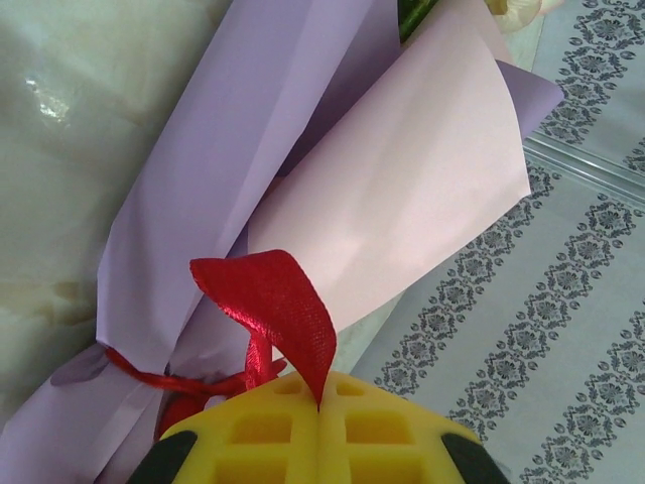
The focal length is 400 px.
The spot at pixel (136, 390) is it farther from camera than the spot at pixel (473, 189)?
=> Nope.
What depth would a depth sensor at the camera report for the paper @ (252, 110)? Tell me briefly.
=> The range from the camera to the paper @ (252, 110) is 0.118m.
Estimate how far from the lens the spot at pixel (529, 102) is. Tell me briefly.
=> The spot at pixel (529, 102) lies at roughly 0.157m from the camera.
